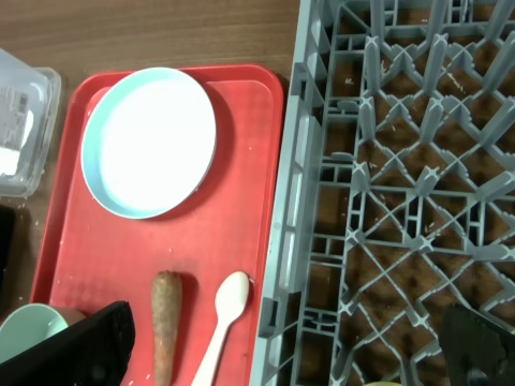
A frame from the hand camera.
Operator: What is the separation between the fingertips and the plate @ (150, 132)?
Options: 93 millimetres | 189 millimetres | 386 millimetres
Robot: 386 millimetres
Operator: Is the red tray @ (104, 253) located at the right of the gripper, in this picture?
Options: Yes | No
Robot: No
Operator: What's the z-distance of the red tray from the camera?
Options: 418 millimetres | 229 millimetres
Robot: 418 millimetres
